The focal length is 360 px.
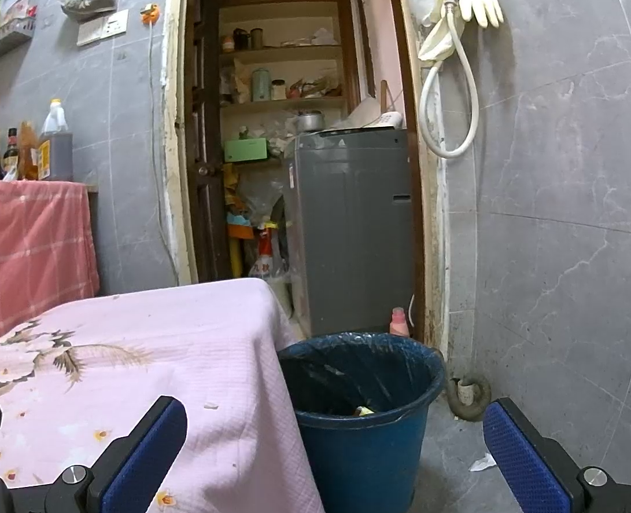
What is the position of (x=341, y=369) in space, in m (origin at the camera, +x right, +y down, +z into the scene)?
(0.046, 0.198, 0.607)

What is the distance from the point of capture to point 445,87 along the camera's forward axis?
2.920 ft

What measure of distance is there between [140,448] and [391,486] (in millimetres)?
472

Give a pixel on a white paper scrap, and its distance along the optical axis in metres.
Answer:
(483, 464), 0.678 metres

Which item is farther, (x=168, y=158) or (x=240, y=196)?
(x=240, y=196)

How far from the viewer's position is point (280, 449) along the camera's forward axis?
299mm

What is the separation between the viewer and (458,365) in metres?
1.026

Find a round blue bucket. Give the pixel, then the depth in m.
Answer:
[363, 431], 0.373 m

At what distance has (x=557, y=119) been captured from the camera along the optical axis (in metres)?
0.560

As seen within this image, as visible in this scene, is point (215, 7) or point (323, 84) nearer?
point (215, 7)

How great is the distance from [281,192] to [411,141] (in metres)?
1.150

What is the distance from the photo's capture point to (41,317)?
0.488 m

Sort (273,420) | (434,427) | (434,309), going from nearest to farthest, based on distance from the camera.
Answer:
1. (273,420)
2. (434,427)
3. (434,309)

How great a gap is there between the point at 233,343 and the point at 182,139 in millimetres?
744

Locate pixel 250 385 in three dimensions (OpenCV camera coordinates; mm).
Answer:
(-59, 114, 298)

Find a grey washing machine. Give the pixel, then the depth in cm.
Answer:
(354, 228), 131.8 cm

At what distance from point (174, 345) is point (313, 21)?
2.426 meters

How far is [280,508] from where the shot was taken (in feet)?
0.825

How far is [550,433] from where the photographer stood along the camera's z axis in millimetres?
610

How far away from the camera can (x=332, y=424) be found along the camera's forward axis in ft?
1.197
